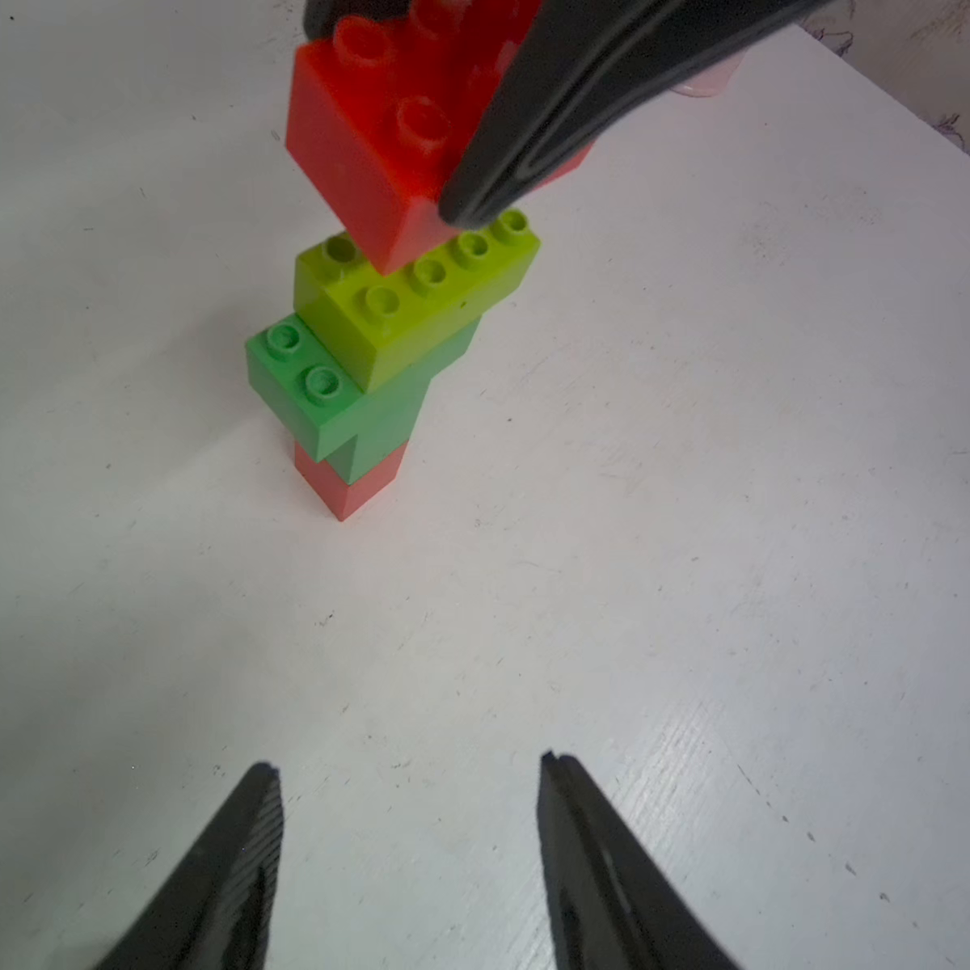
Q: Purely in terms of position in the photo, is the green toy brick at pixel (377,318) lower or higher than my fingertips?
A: In the photo, the green toy brick at pixel (377,318) appears higher than the fingertips.
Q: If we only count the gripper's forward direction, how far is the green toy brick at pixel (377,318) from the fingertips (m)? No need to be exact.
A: Close to 0.07 meters.
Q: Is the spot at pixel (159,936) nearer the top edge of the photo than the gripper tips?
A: No.
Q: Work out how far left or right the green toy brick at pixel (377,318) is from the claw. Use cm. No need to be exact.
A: About 1 centimeter left.
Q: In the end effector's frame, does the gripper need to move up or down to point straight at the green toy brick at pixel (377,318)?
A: It's up in the gripper's frame.
